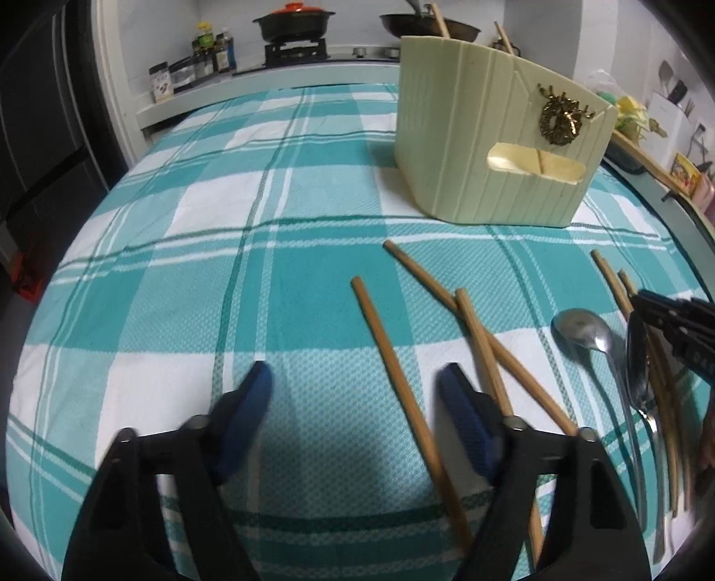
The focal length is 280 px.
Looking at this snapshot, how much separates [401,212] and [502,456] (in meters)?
0.163

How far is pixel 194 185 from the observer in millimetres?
222

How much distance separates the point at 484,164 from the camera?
0.464ft

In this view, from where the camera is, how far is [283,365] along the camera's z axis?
119 mm

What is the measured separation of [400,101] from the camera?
0.185 metres

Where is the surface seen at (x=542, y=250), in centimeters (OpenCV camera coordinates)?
(13.8, -3.4, 16.8)

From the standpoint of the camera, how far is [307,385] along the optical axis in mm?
114

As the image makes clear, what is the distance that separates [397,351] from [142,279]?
0.573 ft

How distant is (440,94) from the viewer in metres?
0.120

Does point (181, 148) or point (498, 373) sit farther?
point (181, 148)

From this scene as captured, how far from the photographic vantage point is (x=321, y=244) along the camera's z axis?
166mm

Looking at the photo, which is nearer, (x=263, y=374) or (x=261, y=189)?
(x=263, y=374)

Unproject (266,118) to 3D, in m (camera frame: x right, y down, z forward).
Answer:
(-0.136, -0.271, 0.342)

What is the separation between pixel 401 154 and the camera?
0.212 metres

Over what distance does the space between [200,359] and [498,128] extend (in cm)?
20.4

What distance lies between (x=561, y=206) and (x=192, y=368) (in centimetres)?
27.3

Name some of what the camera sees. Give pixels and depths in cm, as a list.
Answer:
- wooden chopstick (402, 393): 11.1 cm
- checked cloth (178, 277): 15.2 cm

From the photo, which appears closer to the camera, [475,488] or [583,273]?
[475,488]
